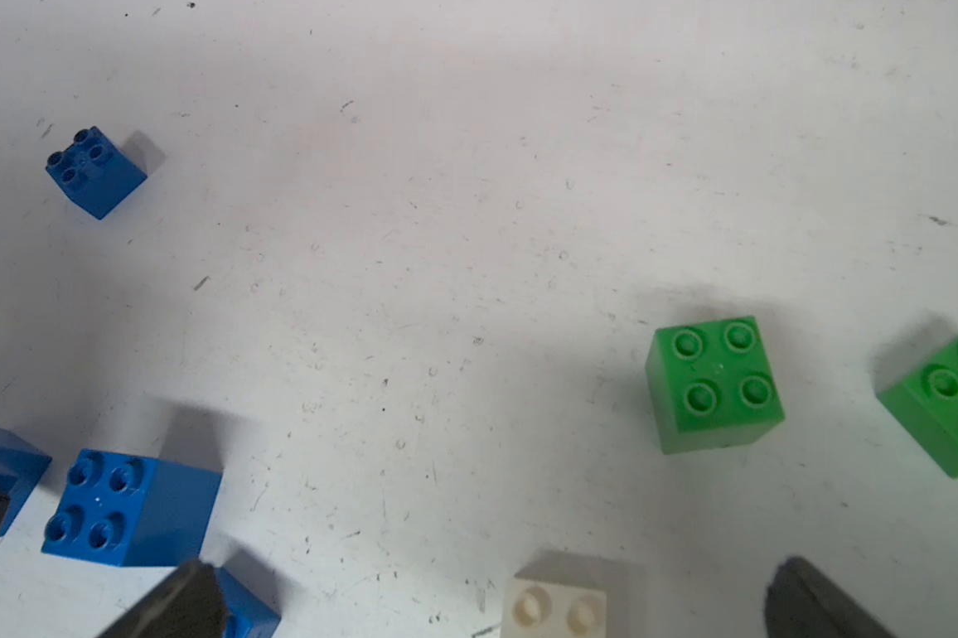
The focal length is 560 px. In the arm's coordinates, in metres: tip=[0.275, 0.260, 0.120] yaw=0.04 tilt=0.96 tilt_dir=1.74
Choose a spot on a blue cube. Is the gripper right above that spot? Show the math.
Blue cube: at (252, 619)
Spot straight below the gripper: (548, 589)
Error right in the image ≈ -0.099 m
Error up in the image ≈ -0.009 m
Image right, in the arm's axes = (cos(yaw), sin(yaw)) = (cos(0.04), sin(0.04)) = (0.999, 0.040)
Image up, in the arm's axes = (-sin(yaw), cos(yaw)) = (-0.040, 0.999)
Move = error right × image right + error up × image up = -0.099 × (0.999, 0.040) + (-0.009) × (-0.040, 0.999) = (-0.099, -0.013) m
Target = tip + move = (0.275, 0.260) + (-0.099, -0.013) = (0.176, 0.247) m
Length of the move = √((-0.099)² + (-0.013)²) = 0.100 m
Lined up (within 0.02 m)? 0.100 ≥ 0.02, so no
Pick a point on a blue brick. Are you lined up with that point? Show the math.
Blue brick: at (130, 515)
Spot straight below the gripper: (548, 589)
Error right in the image ≈ -0.134 m
Error up in the image ≈ 0.018 m
Image right, in the arm's axes = (cos(yaw), sin(yaw)) = (cos(0.04), sin(0.04)) = (0.999, 0.040)
Image up, in the arm's axes = (-sin(yaw), cos(yaw)) = (-0.040, 0.999)
Move = error right × image right + error up × image up = -0.134 × (0.999, 0.040) + 0.018 × (-0.040, 0.999) = (-0.135, 0.013) m
Target = tip + move = (0.275, 0.260) + (-0.135, 0.013) = (0.140, 0.273) m
Length of the move = √((-0.135)² + 0.013²) = 0.136 m
Lined up (within 0.02 m)? 0.136 ≥ 0.02, so no
